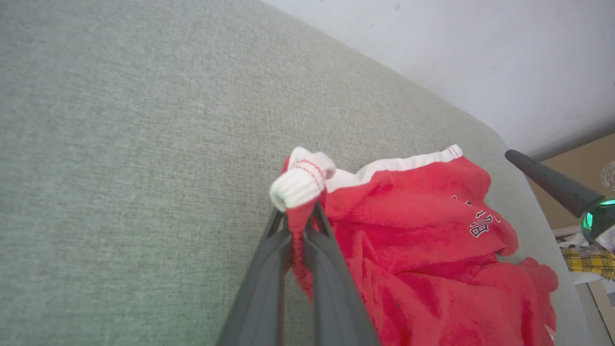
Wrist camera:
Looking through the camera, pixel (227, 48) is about 19.0 centimeters away.
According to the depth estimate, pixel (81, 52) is 13.0 centimeters from the camera.
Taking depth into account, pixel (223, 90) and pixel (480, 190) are 27.0 centimeters apart.
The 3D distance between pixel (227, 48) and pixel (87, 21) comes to 8.9 centimeters.
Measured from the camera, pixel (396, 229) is 16.1 centimeters away.
